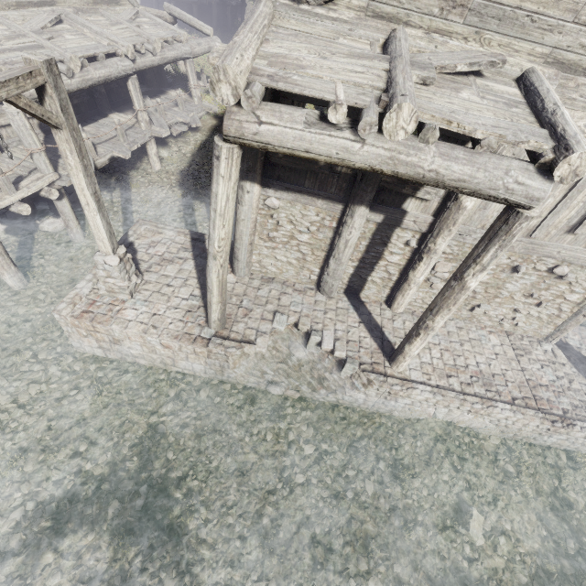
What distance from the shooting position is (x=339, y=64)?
160 inches

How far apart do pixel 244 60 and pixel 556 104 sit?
432 cm

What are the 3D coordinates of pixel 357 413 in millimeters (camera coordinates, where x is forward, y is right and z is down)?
(7688, 1694, 3159)

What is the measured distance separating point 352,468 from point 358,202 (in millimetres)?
6069

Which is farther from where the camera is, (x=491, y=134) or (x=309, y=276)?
(x=309, y=276)

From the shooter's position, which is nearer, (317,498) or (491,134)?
(491,134)

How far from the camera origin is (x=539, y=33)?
450 centimetres

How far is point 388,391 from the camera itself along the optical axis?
6984mm

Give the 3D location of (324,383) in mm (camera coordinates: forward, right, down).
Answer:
(7805, 841, 2402)

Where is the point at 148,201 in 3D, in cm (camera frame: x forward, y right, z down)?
(1185, -583, -369)

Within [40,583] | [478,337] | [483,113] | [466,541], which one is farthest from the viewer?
[478,337]

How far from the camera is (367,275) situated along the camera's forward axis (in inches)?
326

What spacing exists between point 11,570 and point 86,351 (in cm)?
435

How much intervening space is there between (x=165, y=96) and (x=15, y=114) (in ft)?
28.2

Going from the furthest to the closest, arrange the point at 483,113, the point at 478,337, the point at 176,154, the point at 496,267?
the point at 176,154
the point at 478,337
the point at 496,267
the point at 483,113

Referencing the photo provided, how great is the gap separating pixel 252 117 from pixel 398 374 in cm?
641

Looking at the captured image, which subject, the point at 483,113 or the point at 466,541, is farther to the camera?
the point at 466,541

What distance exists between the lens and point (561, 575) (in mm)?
6012

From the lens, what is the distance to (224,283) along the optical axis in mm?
6270

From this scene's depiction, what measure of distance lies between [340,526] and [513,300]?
7.31 meters

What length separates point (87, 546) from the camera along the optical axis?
5438 mm

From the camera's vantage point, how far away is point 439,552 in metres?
6.02

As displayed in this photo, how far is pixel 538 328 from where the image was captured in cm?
879
